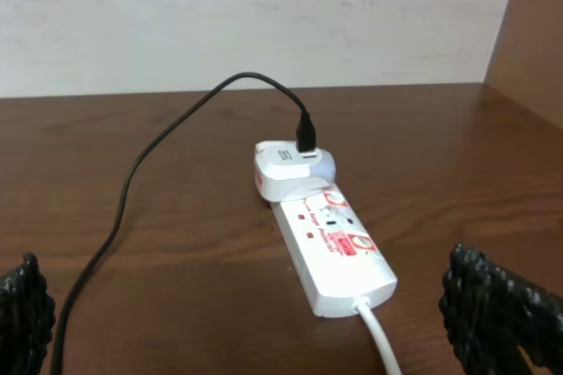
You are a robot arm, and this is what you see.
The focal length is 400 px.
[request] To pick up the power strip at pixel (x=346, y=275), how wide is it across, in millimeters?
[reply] roughly 67 mm
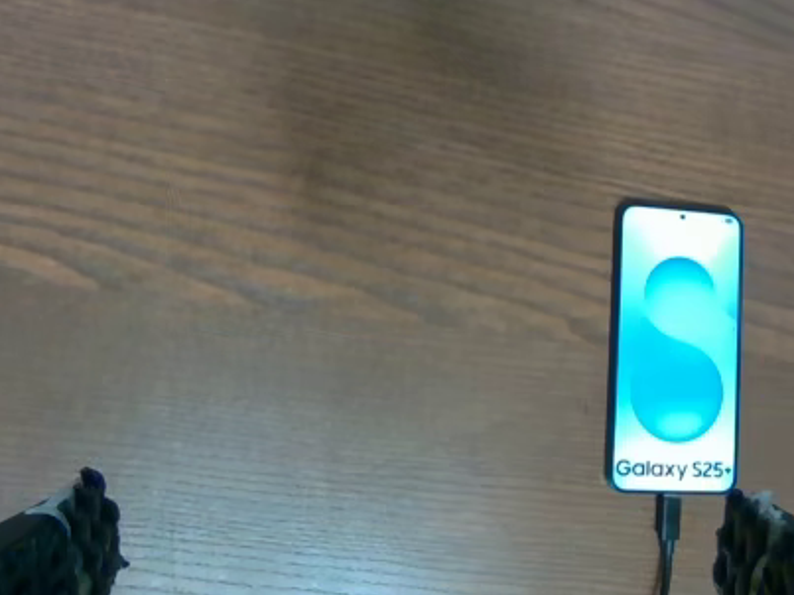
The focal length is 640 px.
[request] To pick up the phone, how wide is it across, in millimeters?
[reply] roughly 75 mm
